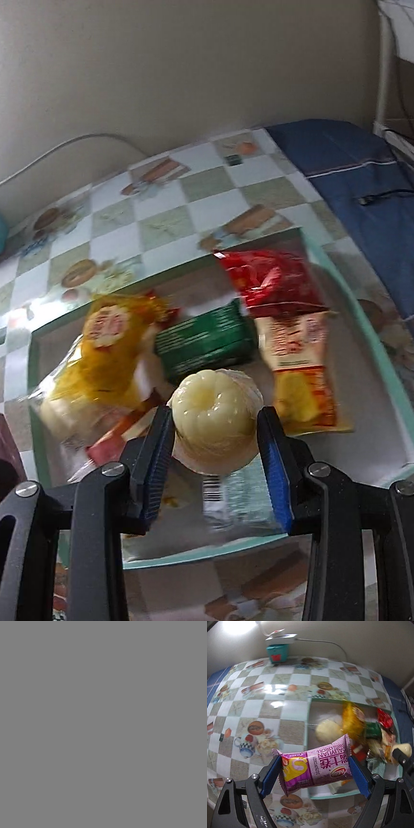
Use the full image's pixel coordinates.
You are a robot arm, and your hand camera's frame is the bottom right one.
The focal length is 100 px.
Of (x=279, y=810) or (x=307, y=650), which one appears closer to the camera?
(x=279, y=810)

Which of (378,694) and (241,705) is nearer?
(241,705)

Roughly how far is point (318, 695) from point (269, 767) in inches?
9.55

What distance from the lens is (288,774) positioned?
0.10 metres

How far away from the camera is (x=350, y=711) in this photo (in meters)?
0.20

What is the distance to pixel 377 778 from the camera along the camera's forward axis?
60mm

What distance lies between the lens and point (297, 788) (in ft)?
0.30

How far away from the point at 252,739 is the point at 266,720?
0.206 feet

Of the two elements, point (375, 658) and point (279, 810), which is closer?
point (279, 810)

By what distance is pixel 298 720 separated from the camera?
0.795ft

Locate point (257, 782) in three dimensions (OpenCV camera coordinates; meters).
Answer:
(-0.045, 0.047, 0.063)

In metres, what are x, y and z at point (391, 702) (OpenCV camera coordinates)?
(0.344, -0.099, 0.306)

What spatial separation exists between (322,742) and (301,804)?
0.499 ft

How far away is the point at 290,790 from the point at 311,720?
0.17 meters

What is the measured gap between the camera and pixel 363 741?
0.18 meters

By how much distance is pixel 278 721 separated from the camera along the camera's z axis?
23.8 centimetres

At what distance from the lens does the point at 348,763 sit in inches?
3.82
